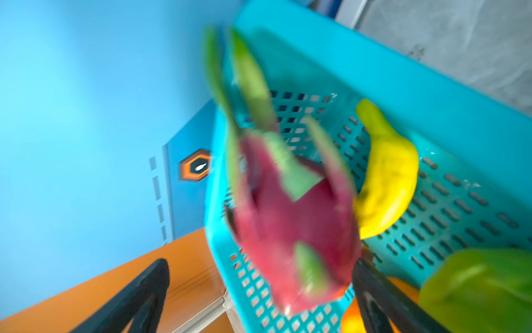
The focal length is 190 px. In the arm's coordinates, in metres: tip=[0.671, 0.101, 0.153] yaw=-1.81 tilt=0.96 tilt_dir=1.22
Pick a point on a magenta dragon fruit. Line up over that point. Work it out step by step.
Magenta dragon fruit: pixel (294, 228)
Going straight down, the gripper lands at: (272, 258)
Offset right in the picture ~ 0.006 m
Offset up in the picture ~ 0.019 m
Picture right, in the arm's axes = (cos(yaw), sin(yaw)) = (cos(-1.81), sin(-1.81)) = (-0.237, -0.972)
Picture up, in the arm's axes = (-sin(yaw), cos(yaw)) = (0.972, -0.237)
Move = offset right * picture right + offset up * picture up = 0.006 * (-0.237, -0.972) + 0.019 * (0.972, -0.237) = (0.017, -0.010) m
Goal = tip + move = (0.671, 0.101) + (0.017, -0.010) = (0.688, 0.091) m
Length of the move = sqrt(0.017**2 + (-0.010)**2) = 0.01972 m
Already lined up (within 0.02 m)? 0.01972 < 0.02, so yes
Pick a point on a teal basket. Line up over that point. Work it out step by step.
Teal basket: pixel (325, 67)
Going straight down, the gripper lands at: (272, 258)
Offset right in the picture ~ 0.010 m
Offset up in the picture ~ 0.087 m
Picture right, in the arm's axes = (cos(yaw), sin(yaw)) = (cos(-1.81), sin(-1.81)) = (-0.237, -0.972)
Picture up, in the arm's axes = (-sin(yaw), cos(yaw)) = (0.972, -0.237)
Move = offset right * picture right + offset up * picture up = 0.010 * (-0.237, -0.972) + 0.087 * (0.972, -0.237) = (0.082, -0.030) m
Goal = tip + move = (0.671, 0.101) + (0.082, -0.030) = (0.753, 0.071) m
Length of the move = sqrt(0.082**2 + (-0.030)**2) = 0.087 m
Already lined up (within 0.02 m)? 0.087 >= 0.02, so no
